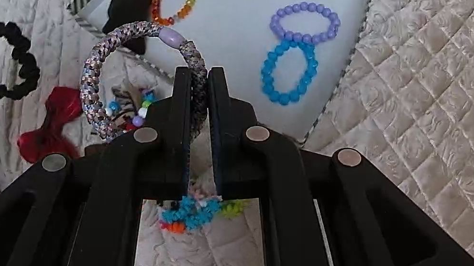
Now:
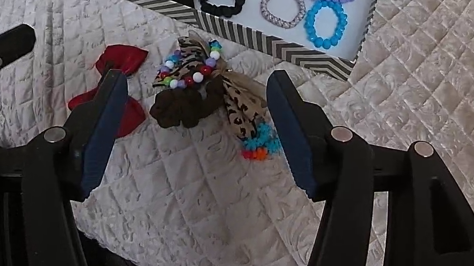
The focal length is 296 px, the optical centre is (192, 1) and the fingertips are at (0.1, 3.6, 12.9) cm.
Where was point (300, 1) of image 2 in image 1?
[264, 39]
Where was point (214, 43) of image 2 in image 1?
[149, 95]
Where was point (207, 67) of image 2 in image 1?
[133, 126]
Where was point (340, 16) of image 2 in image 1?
[309, 62]
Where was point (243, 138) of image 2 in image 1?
[162, 207]
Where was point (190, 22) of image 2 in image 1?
[139, 60]
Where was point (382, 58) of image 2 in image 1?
[356, 121]
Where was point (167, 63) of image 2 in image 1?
[107, 110]
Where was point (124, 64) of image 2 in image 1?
[67, 107]
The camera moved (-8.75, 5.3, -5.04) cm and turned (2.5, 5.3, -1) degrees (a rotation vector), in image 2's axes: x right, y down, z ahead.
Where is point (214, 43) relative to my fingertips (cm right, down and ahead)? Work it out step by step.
In image 1: (149, 95)
Lens distortion: small
Corrected for the turn = (149, 95) rotated by (-2.5, -5.3, 1) degrees = (118, 110)
Disparity in x = 118 - 214 = -96 px
Pixels from centre = 118 - 192 = -74 px
Depth = (focal length * move right - pixels from centre * move ahead) / disparity = (296 * (-8.75) - (-74) * (-5.04)) / (-96) = (-2590 - 372.96) / (-96) = -2962.96 / (-96) = 30.9 cm
Right of the camera = (x - centre x) * depth / focal length = (214 - 192) * 30.9 / 296 = 2.3 cm
Down from the camera = (y - centre y) * depth / focal length = (43 - 1) * 30.9 / 296 = 4.4 cm
From the fingertips = (right, down, depth) - fingertips = (2.3, 4.4, 30.9) - (0.1, 3.6, 12.9) = (2.2, 0.8, 18.0) cm
Is that point where the fingertips would close? no
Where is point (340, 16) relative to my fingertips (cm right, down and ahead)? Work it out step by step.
In image 1: (309, 62)
Lens distortion: too large to triangulate
Depth ≈ 31.2 cm
Right of the camera ≈ 17.2 cm
Down from the camera ≈ 1.7 cm
From the fingertips = (right, down, depth) - fingertips = (17.2, 1.7, 31.2) - (0.1, 3.6, 12.9) = (17.1, -1.9, 18.3) cm
Is that point where the fingertips would close? no
